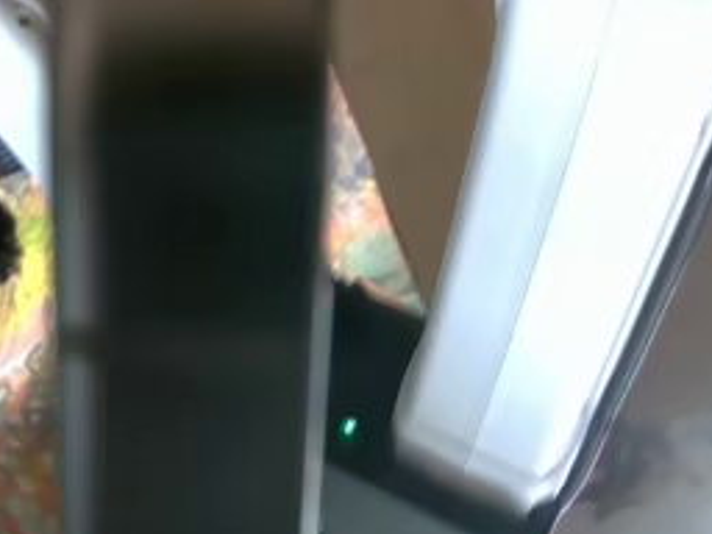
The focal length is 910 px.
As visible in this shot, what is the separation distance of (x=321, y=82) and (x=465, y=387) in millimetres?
243

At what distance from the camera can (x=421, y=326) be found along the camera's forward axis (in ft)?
1.126

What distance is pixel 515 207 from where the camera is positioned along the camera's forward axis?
243 millimetres

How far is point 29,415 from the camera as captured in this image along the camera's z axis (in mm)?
2601

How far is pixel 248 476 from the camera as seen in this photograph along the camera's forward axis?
0.159 feet

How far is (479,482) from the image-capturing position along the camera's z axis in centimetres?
29.6

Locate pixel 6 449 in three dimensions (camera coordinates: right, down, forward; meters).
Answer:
(-1.081, 0.566, 2.654)

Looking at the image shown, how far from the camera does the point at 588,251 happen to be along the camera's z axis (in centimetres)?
24.2

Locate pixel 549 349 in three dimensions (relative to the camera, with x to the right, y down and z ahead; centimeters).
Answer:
(5.2, 2.3, 26.2)

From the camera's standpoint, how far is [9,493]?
271.8 cm

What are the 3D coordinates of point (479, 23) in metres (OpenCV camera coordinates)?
(0.103, -0.213, 0.822)

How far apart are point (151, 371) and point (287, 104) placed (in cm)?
1.5

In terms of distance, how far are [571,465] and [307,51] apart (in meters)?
0.257

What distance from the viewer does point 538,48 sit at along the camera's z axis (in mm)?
218

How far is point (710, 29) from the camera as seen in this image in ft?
0.663
